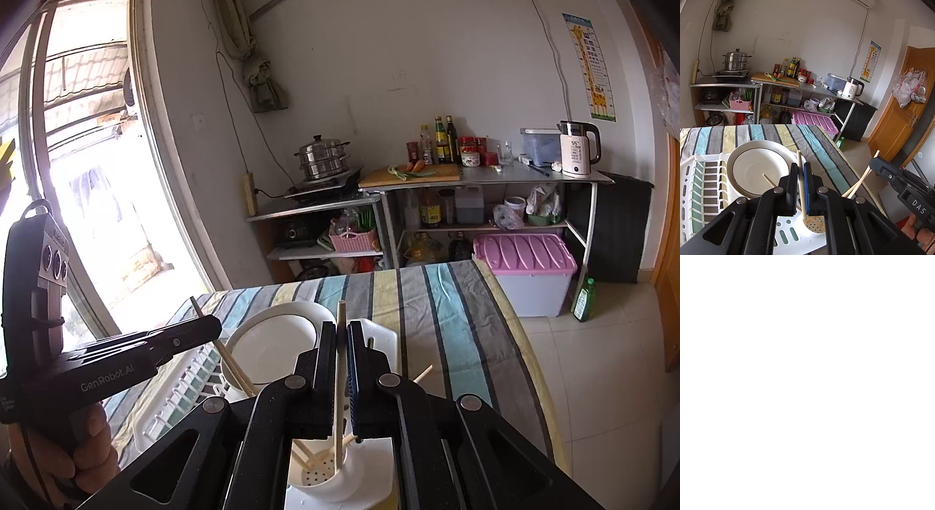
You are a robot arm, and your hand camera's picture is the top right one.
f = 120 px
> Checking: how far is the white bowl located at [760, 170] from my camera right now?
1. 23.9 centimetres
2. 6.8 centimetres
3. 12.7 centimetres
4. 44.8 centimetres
1.
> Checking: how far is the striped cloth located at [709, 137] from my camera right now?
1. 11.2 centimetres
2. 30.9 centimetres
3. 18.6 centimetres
2.
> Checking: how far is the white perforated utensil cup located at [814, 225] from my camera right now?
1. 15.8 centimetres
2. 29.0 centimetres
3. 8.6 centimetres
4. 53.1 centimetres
1.
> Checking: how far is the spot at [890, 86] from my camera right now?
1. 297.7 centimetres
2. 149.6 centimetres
2.
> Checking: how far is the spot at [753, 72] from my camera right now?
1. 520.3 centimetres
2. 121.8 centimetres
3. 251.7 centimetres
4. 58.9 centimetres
2.
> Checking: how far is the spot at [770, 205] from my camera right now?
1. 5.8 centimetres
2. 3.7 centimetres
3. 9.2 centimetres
1.
